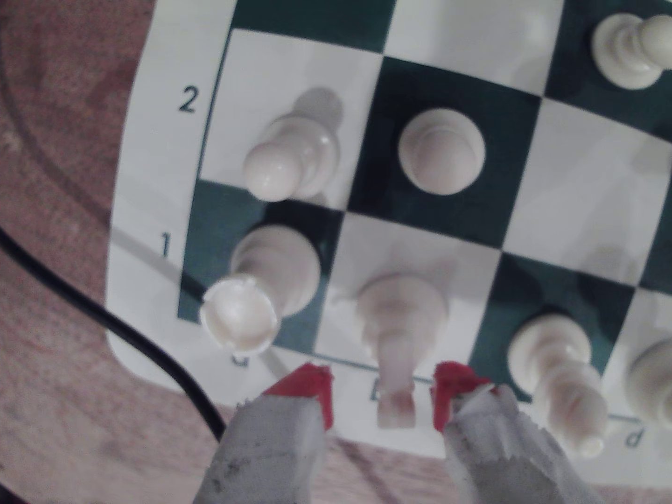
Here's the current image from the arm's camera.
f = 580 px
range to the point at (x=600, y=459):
14.3 cm
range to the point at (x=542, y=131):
12.3 cm
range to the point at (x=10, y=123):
14.1 cm
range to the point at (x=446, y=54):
12.2 cm
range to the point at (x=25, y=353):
16.1 cm
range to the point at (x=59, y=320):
15.5 cm
